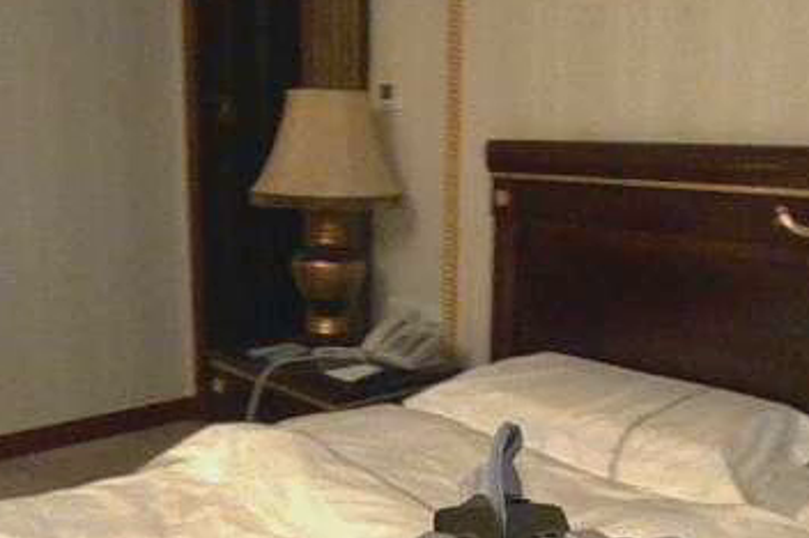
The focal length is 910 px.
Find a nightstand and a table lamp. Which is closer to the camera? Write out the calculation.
Nightstand: at (327, 387), depth ≈ 226.8 cm
Table lamp: at (325, 159), depth ≈ 249.6 cm
Compare the depths: 226.8 < 249.6
Answer: nightstand
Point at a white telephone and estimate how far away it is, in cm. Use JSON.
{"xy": [405, 341], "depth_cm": 247.2}
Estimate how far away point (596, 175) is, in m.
2.148
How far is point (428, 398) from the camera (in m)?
2.033
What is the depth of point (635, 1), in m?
2.093
